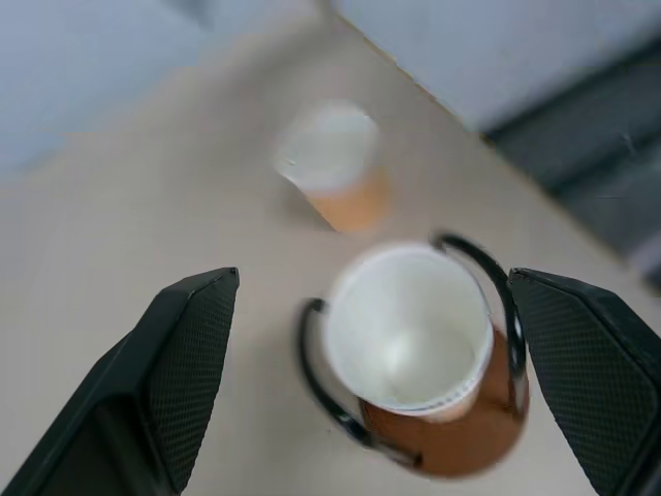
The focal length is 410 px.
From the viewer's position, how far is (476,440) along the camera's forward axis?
223 mm

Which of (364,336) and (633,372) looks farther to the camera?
(364,336)

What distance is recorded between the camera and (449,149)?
343 millimetres

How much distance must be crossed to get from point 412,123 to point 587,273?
0.193 meters

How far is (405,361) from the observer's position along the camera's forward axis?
269 millimetres

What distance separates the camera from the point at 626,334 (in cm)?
6.5

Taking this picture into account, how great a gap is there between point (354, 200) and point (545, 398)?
0.746 feet

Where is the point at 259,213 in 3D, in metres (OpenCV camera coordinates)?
(-0.066, -0.034, 0.384)

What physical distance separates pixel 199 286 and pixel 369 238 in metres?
0.258

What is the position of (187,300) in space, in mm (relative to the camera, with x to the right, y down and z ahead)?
(-26, 9, 73)

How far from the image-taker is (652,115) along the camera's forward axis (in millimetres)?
900

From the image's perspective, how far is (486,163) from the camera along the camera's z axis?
0.324 m

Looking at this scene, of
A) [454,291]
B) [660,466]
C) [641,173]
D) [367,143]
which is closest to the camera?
[660,466]

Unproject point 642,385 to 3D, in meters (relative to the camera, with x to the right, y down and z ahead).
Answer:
(0.047, 0.020, 0.060)

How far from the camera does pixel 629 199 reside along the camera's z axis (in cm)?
85.0

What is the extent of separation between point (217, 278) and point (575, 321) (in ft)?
0.239

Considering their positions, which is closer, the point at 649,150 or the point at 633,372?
the point at 633,372

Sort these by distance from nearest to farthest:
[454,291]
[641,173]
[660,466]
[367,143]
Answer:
[660,466] → [454,291] → [367,143] → [641,173]

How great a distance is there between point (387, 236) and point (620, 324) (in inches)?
10.29

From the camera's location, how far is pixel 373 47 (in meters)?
0.439

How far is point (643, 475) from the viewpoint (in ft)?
0.200
